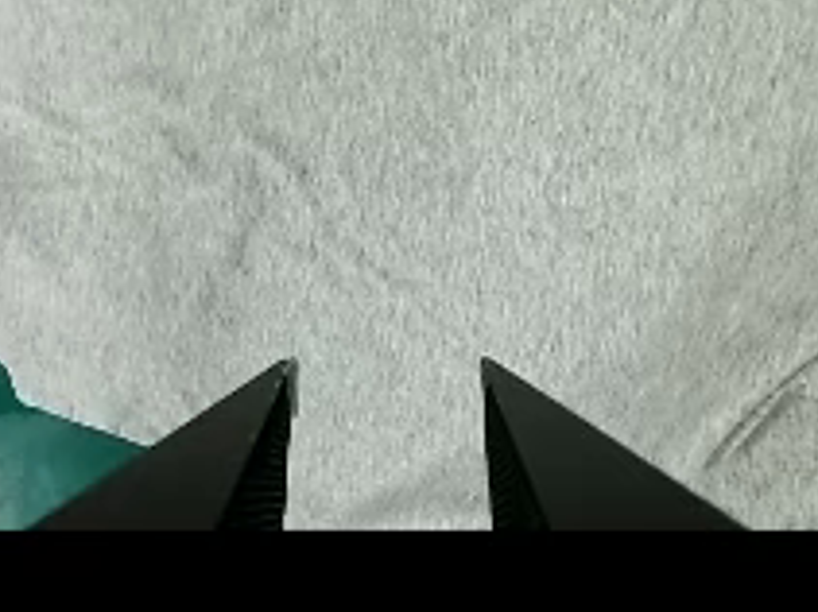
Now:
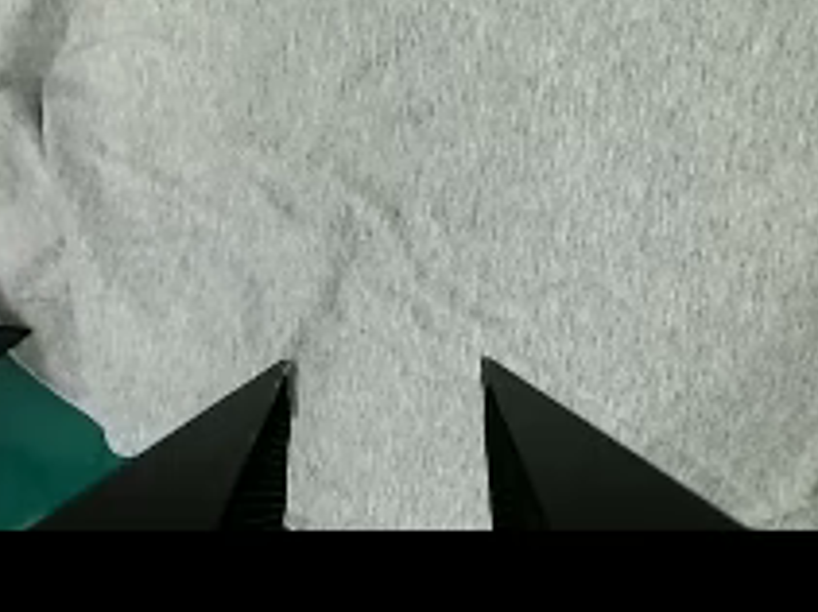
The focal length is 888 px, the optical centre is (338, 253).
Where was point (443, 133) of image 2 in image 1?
[350, 89]
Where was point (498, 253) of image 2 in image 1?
[406, 215]
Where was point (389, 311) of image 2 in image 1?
[298, 269]
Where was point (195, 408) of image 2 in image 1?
[105, 359]
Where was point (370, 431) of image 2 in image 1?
hidden
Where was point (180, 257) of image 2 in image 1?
[82, 205]
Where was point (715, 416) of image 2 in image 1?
[617, 384]
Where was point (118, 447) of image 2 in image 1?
[29, 400]
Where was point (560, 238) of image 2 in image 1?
[469, 202]
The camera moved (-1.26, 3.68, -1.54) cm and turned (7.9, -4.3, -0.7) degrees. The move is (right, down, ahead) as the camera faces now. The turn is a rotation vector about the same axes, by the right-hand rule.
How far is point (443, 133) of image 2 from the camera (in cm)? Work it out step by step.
Same point in image 1: (350, 89)
Lens distortion: small
Corrected for the turn = (350, 89) rotated by (-7.9, 4.3, 0.7) degrees = (417, 213)
Disparity in y = 213 - 133 = 80 px
Pixels from centre = 213 - 253 = -40 px
Depth = (focal length * move down - pixels from centre * move ahead) / disparity = (888 * 3.68 - (-40) * (-1.54)) / 80 = (3267.84 - 61.6) / 80 = 3206.24 / 80 = 40.1 cm
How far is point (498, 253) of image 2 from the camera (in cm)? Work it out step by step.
Same point in image 1: (406, 215)
Lens distortion: small
Corrected for the turn = (406, 215) rotated by (-7.9, 4.3, 0.7) degrees = (474, 339)
Disparity in y = 339 - 253 = 86 px
Pixels from centre = 339 - 253 = 86 px
Depth = (focal length * move down - pixels from centre * move ahead) / disparity = (888 * 3.68 - 86 * (-1.54)) / 86 = (3267.84 - (-132.44)) / 86 = 3400.28 / 86 = 39.5 cm
